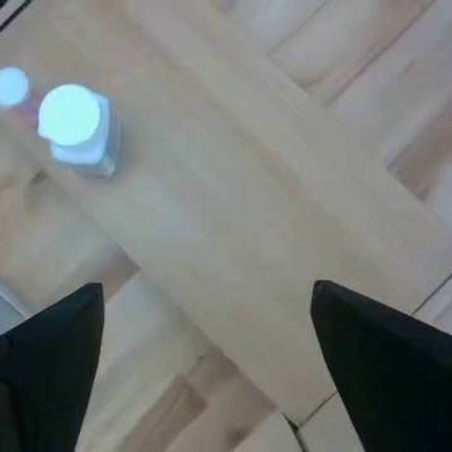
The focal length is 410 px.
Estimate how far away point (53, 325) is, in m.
0.078
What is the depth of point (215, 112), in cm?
33.4
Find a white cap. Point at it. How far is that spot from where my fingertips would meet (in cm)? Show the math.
Where the fingertips would meet: pixel (207, 301), depth ≈ 11.0 cm
White cap: pixel (69, 118), depth ≈ 25.3 cm
Forward = object depth - fingertip depth = 25.3 - 11.0 = 14.3 cm
Right of the fingertips ≈ -7.2 cm
Down from the fingertips ≈ -8.8 cm
Distance = √(forward² + right² + down²) = √(14.3² + (-7.2)² + (-8.8)²) = 18.3 cm
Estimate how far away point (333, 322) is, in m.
0.094
